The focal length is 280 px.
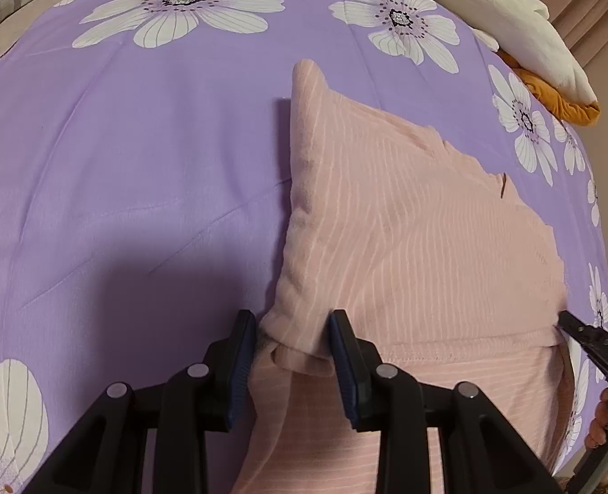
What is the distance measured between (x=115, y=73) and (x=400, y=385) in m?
0.248

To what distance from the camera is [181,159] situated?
13.4 cm

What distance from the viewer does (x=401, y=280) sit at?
0.140 m

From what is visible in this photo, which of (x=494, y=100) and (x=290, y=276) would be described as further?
(x=494, y=100)

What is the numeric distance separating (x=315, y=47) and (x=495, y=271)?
26.3cm

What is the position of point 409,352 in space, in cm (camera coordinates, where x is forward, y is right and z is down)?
(12.9, 5.5, 5.4)

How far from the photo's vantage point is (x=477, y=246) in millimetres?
179

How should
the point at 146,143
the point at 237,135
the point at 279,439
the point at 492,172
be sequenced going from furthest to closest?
the point at 492,172 → the point at 237,135 → the point at 146,143 → the point at 279,439

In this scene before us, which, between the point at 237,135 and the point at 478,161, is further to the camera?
the point at 478,161

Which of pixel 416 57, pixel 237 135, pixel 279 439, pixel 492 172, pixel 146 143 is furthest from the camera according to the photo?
pixel 416 57

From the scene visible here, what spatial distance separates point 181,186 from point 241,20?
0.730ft

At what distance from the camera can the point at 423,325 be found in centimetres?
13.6

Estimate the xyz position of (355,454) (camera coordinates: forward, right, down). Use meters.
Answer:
(0.103, 0.026, 0.099)

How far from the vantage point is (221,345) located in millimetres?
89

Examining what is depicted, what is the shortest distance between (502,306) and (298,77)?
22.0 cm

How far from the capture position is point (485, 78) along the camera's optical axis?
328 millimetres

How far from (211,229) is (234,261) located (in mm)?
19

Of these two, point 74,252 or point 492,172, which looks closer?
point 74,252

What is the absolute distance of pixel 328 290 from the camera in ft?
0.383

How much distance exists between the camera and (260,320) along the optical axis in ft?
0.391

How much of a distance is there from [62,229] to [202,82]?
0.436 feet

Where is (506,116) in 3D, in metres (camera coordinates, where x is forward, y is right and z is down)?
(0.327, 0.336, -0.215)

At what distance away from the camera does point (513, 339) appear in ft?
0.544
